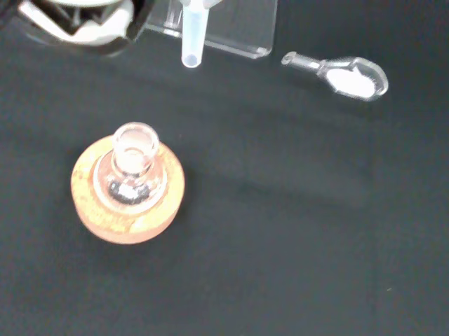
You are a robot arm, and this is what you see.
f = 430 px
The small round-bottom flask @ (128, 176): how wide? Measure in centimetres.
8.0
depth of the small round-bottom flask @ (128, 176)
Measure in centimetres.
27.9
